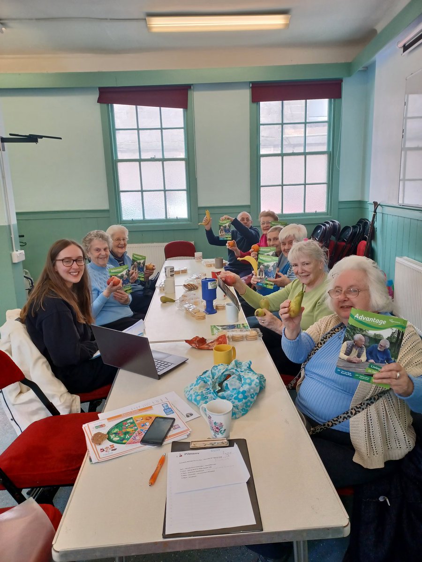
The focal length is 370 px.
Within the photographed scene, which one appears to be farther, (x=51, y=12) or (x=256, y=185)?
(x=256, y=185)

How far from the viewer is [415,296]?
388cm

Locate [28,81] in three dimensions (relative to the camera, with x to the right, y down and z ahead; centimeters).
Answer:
(-270, -296, 554)

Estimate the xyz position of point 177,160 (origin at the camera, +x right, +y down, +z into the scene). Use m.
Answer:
(-0.55, -1.96, 6.08)

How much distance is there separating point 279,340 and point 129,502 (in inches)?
70.8

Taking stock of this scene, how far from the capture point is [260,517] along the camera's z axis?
36.3 inches

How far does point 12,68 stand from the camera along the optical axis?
5.59 meters

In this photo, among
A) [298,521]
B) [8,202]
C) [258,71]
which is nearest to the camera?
[298,521]

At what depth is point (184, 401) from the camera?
1.42 m

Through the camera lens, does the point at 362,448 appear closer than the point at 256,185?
Yes

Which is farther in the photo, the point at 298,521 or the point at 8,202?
the point at 8,202

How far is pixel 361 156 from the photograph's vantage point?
5992 millimetres

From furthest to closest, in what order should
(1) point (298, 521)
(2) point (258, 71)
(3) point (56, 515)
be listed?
(2) point (258, 71)
(3) point (56, 515)
(1) point (298, 521)

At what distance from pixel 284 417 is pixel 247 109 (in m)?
5.48

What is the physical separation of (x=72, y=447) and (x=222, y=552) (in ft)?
2.67

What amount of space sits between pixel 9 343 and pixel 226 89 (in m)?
5.21

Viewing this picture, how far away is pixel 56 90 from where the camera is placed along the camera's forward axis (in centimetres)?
571

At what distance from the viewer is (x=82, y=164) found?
5957 millimetres

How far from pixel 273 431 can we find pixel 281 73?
18.7 ft

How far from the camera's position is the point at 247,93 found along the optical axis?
18.8 feet

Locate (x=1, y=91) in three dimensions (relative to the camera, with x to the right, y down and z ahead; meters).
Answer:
(-3.19, -2.90, 5.70)

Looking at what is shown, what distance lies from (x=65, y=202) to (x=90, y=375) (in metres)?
4.68

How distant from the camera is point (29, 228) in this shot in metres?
6.06
